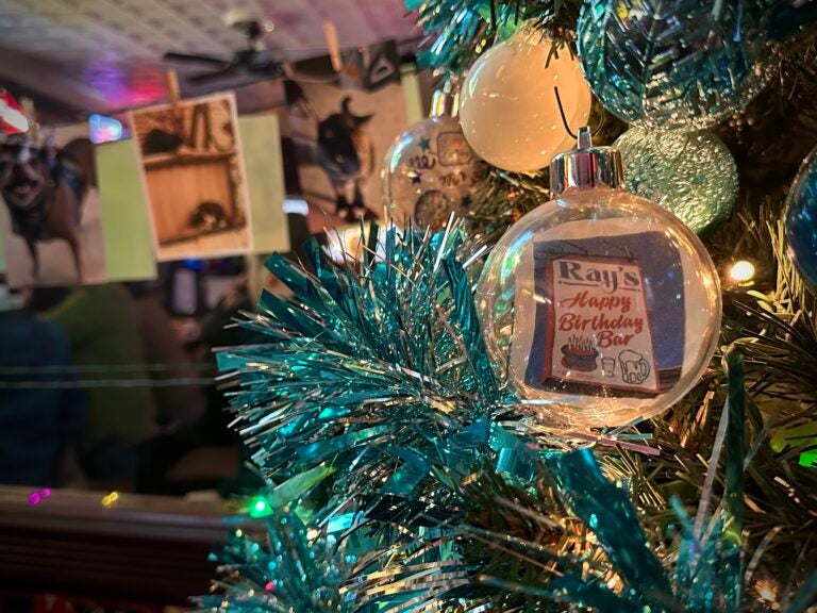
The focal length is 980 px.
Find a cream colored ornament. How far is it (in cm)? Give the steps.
Position in the image: (522, 102)
Edges: (494, 165), (551, 40)
Size in the image = √((551 − 494)² + (165 − 40)²) = 137 px
Actual size ≈ 5.6 cm
Depth = focal length × actual size ÷ size in the image = 980 × 5.6 ÷ 137 = 40.1 cm
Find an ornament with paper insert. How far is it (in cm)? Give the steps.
Position in the image: (599, 300)
Edges: (584, 128), (610, 426)
Size in the image = √((610 − 584)² + (426 − 128)²) = 299 px
Actual size ≈ 9.7 cm
Depth = focal length × actual size ÷ size in the image = 980 × 9.7 ÷ 299 = 31.8 cm
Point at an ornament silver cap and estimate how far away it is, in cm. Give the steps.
Position in the image: (586, 166)
Edges: (550, 174), (620, 160)
Size in the image = √((620 − 550)² + (174 − 160)²) = 71 px
Actual size ≈ 2.4 cm
Depth = focal length × actual size ÷ size in the image = 980 × 2.4 ÷ 71 = 33.1 cm
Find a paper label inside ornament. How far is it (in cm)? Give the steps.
Position in the image: (602, 316)
Edges: (515, 350), (683, 282)
Size in the image = √((683 − 515)² + (350 − 282)²) = 181 px
Actual size ≈ 5.8 cm
Depth = focal length × actual size ÷ size in the image = 980 × 5.8 ÷ 181 = 31.4 cm
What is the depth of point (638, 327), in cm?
31.4
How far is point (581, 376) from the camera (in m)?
0.319
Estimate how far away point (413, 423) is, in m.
0.345
